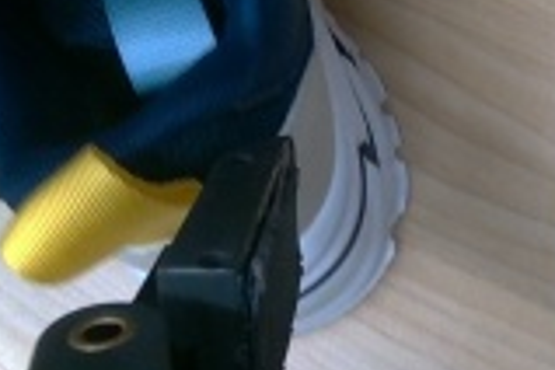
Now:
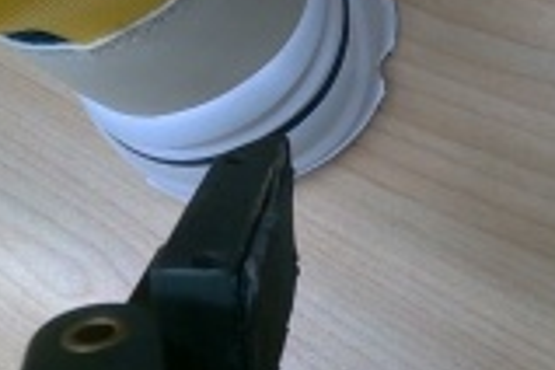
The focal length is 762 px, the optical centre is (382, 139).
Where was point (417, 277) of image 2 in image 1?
out of view
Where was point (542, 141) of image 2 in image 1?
[534, 305]
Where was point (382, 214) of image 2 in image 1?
[386, 363]
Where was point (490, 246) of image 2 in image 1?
out of view
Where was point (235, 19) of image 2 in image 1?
hidden
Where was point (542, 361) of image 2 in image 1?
out of view
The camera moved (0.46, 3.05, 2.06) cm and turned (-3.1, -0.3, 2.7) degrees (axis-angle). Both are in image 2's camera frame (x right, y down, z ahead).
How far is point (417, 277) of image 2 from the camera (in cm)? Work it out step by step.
In image 1: out of view, so can't triangulate
Depth: about 18.2 cm
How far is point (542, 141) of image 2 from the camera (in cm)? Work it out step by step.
In image 1: (534, 305)
Lens distortion: small
Without the rotation = (534, 305) rotated by (3.1, 0.3, -2.7) degrees = (543, 255)
Parallax in y = 255 - 141 = 114 px
Pixels from centre = 255 - 139 = 116 px
Depth = (focal length * move down - pixels from centre * move ahead) / parallax = (762 * 3.05 - 116 * 2.06) / 114 = (2324.1 - 238.96) / 114 = 2085.14 / 114 = 18.3 cm
